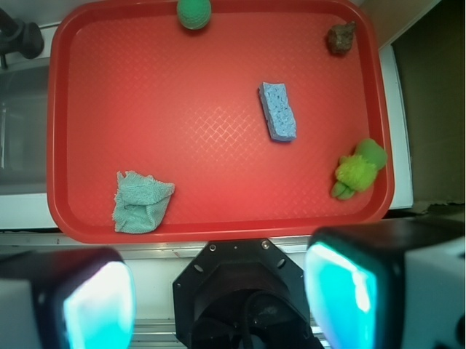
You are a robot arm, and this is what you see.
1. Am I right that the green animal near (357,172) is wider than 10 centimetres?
nope
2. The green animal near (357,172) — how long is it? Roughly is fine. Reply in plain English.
It's about 8 centimetres long.
